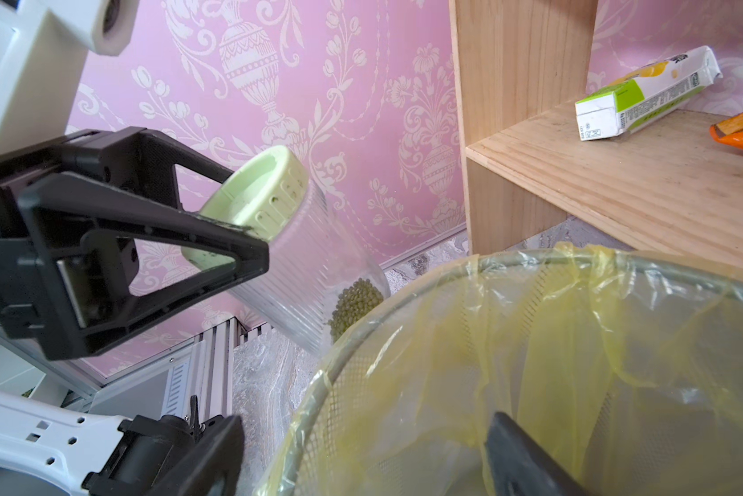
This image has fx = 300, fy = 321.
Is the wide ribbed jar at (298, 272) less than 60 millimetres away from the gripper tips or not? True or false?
false
